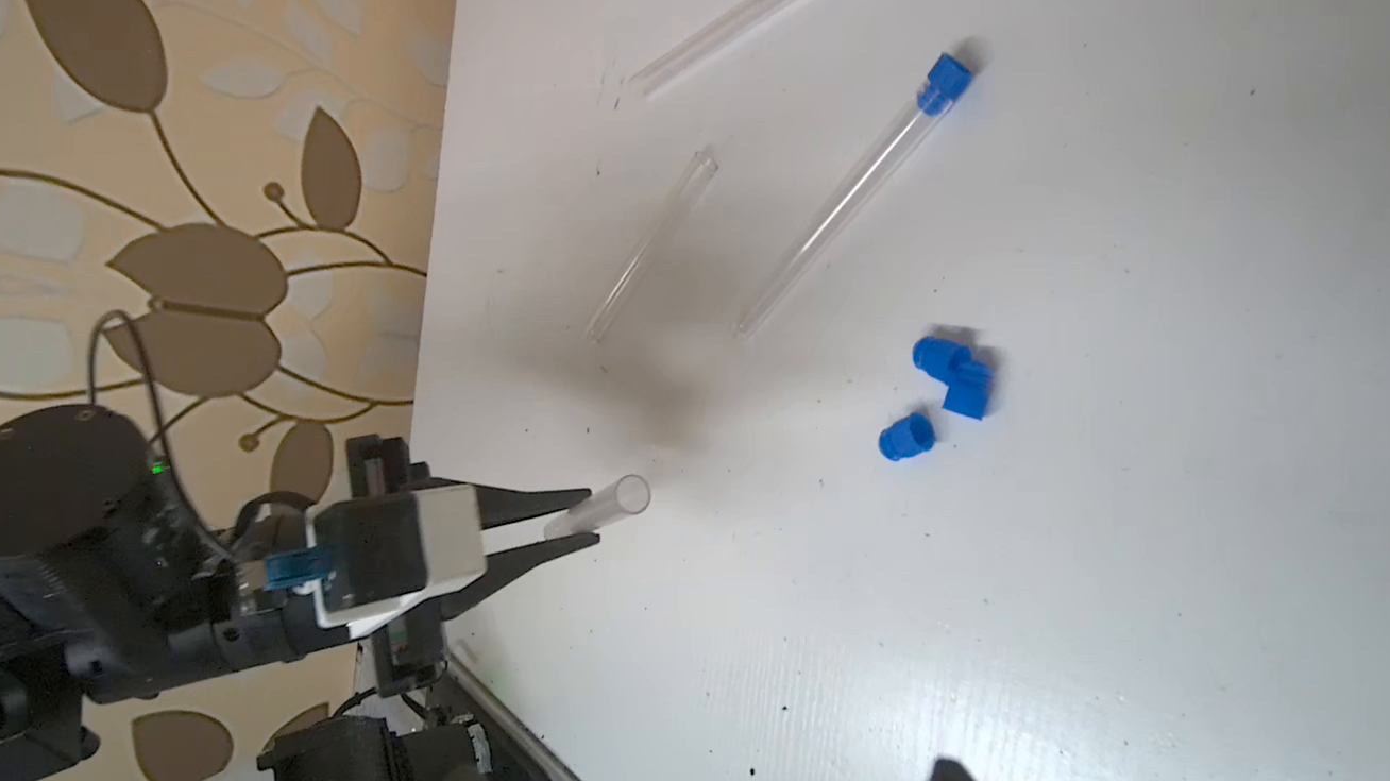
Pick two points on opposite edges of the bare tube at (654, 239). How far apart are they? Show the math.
Actual size ≈ 14.4 cm
Edge pixels: (589, 338), (711, 154)
Size in the image = √((711 − 589)² + (338 − 154)²) = 221 px
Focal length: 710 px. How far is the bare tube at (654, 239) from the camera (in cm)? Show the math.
Depth = focal length × actual size ÷ size in the image = 710 × 14.4 ÷ 221 = 46.3 cm
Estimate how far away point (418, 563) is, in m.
0.26
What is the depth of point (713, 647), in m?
0.39
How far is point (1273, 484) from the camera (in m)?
0.22
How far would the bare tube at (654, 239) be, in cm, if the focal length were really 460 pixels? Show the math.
Depth = focal length × actual size ÷ size in the image = 460 × 14.4 ÷ 221 = 30.0 cm
